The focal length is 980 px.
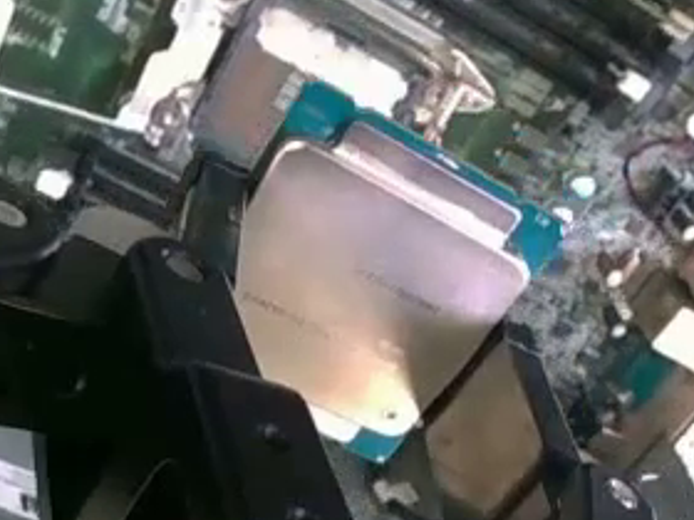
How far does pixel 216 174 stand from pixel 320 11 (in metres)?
0.172

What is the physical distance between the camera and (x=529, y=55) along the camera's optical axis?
0.307 metres

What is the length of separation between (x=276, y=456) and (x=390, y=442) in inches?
3.04

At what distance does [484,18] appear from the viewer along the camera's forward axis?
0.994 feet

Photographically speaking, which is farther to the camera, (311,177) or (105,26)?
(105,26)

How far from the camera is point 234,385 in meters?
0.090

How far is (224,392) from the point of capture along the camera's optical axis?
0.087 metres

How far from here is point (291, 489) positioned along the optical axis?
80mm

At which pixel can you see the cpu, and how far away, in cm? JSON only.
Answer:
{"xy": [375, 283], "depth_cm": 14.0}

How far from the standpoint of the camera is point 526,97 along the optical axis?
1.043 feet

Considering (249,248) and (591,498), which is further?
(249,248)

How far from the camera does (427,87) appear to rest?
31.2 centimetres

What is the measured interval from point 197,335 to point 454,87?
0.228 m

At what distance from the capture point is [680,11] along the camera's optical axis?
29.3cm

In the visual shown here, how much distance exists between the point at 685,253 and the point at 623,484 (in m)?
0.239

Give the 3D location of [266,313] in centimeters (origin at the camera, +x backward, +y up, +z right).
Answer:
(-14.4, -0.8, -1.2)

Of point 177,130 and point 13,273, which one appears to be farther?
point 177,130

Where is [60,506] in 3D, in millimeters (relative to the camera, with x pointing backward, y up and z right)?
(-98, -25, -29)
